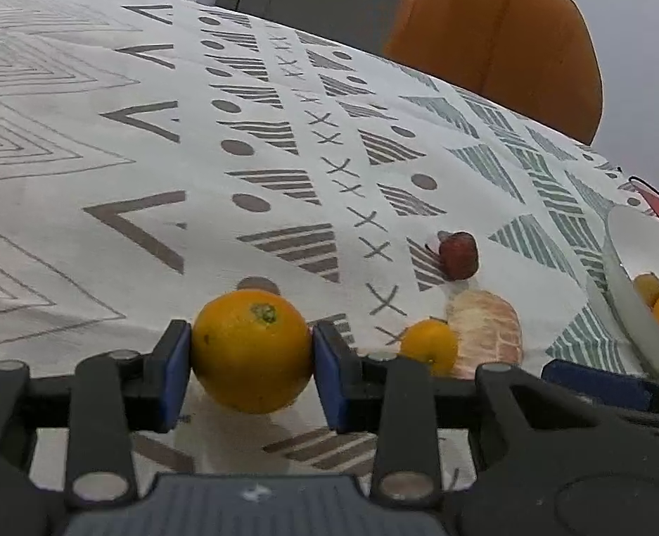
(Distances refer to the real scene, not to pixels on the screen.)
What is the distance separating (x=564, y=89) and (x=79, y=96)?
2.721 feet

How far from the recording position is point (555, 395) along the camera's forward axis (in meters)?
0.090

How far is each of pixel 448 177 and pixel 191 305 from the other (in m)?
0.217

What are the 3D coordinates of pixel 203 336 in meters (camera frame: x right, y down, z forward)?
(-0.034, 0.019, 0.140)

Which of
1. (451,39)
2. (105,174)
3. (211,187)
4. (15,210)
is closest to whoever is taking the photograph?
(15,210)

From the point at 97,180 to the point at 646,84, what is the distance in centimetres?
127.1

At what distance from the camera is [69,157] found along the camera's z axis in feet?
0.698

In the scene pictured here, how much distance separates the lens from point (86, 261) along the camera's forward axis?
18.1cm

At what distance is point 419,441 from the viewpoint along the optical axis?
0.077m

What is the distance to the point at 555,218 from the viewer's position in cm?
39.8

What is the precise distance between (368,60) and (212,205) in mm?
307

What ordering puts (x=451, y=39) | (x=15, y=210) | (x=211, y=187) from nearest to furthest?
(x=15, y=210), (x=211, y=187), (x=451, y=39)

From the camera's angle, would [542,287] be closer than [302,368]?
No

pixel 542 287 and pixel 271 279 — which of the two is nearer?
pixel 271 279

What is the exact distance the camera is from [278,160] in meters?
0.281

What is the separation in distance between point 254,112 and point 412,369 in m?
0.243

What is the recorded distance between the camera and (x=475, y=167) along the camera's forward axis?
0.383 metres

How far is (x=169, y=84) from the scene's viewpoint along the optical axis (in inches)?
11.54

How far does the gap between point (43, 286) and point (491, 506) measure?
16.3 cm

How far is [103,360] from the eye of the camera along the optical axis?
97 millimetres

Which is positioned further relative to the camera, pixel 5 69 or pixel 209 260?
pixel 5 69

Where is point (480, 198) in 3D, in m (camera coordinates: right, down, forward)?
(0.105, -0.046, 0.349)

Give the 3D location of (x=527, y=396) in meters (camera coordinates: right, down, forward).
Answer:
(0.038, 0.025, 0.094)
